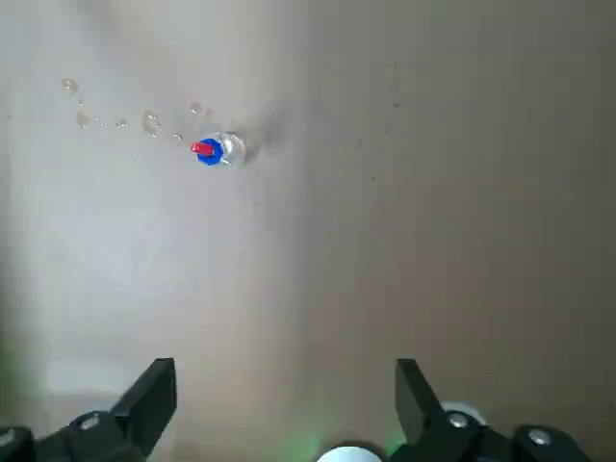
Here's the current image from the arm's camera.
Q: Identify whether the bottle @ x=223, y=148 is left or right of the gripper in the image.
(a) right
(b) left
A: (b)
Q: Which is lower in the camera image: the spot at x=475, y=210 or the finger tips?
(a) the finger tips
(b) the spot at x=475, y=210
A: (a)
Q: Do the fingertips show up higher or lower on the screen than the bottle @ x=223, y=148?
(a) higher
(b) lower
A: (b)
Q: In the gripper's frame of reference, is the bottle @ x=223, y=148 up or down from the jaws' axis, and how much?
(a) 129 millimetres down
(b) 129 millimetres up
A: (b)
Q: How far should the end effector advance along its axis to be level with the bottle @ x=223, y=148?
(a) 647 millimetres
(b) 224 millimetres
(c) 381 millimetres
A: (c)
